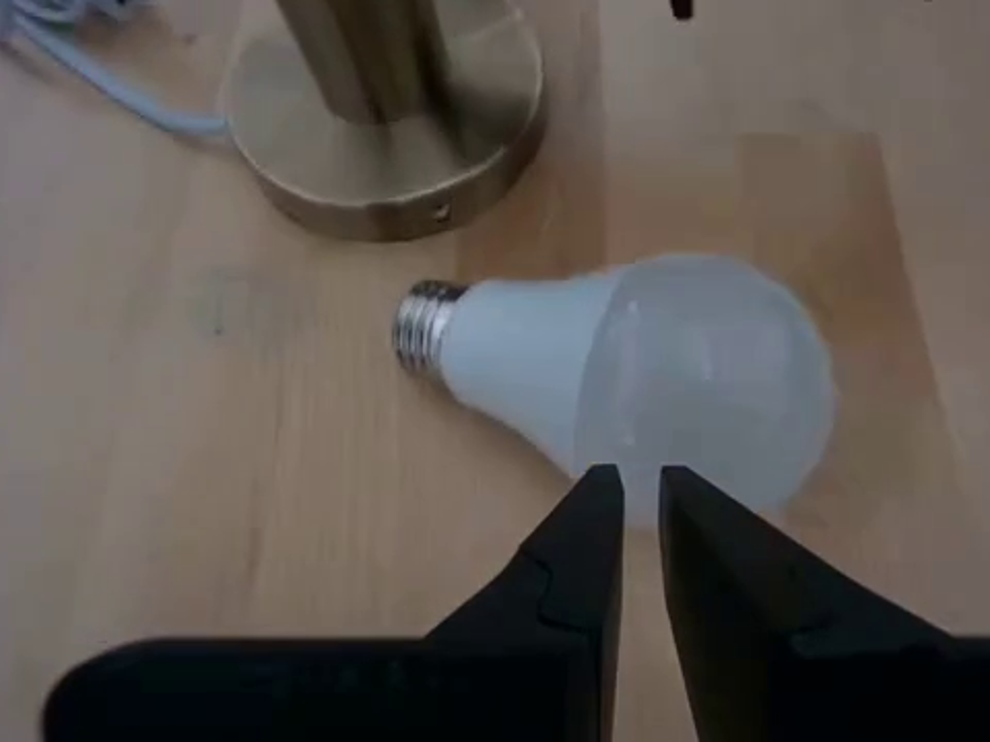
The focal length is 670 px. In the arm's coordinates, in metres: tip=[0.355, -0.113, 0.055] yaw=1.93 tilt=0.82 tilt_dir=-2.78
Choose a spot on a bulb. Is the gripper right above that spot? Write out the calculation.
Bulb: at (648, 363)
Spot straight below the gripper: (615, 567)
Offset right in the picture ≈ 0.004 m
Offset up in the picture ≈ 0.027 m
Picture right, in the arm's axes = (cos(yaw), sin(yaw)) = (cos(1.93), sin(1.93)) = (-0.352, 0.936)
Picture up, in the arm's axes = (-sin(yaw), cos(yaw)) = (-0.936, -0.352)
Move = offset right * picture right + offset up * picture up = 0.004 * (-0.352, 0.936) + 0.027 * (-0.936, -0.352) = (-0.027, -0.006) m
Target = tip + move = (0.355, -0.113) + (-0.027, -0.006) = (0.328, -0.119) m
Distance to move = sqrt((-0.027)^2 + (-0.006)^2) = 0.028 m
Lined up (within 0.02 m)? 0.028 >= 0.02, so no
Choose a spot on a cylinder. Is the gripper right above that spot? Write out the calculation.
Cylinder: at (370, 40)
Spot straight below the gripper: (615, 567)
Offset right in the picture ≈ -0.065 m
Offset up in the picture ≈ 0.127 m
Picture right, in the arm's axes = (cos(yaw), sin(yaw)) = (cos(1.93), sin(1.93)) = (-0.352, 0.936)
Picture up, in the arm's axes = (-sin(yaw), cos(yaw)) = (-0.936, -0.352)
Move = offset right * picture right + offset up * picture up = -0.065 * (-0.352, 0.936) + 0.127 * (-0.936, -0.352) = (-0.096, -0.106) m
Target = tip + move = (0.355, -0.113) + (-0.096, -0.106) = (0.259, -0.219) m
Distance to move = sqrt((-0.096)^2 + (-0.106)^2) = 0.143 m
Lined up (within 0.02 m)? 0.143 >= 0.02, so no
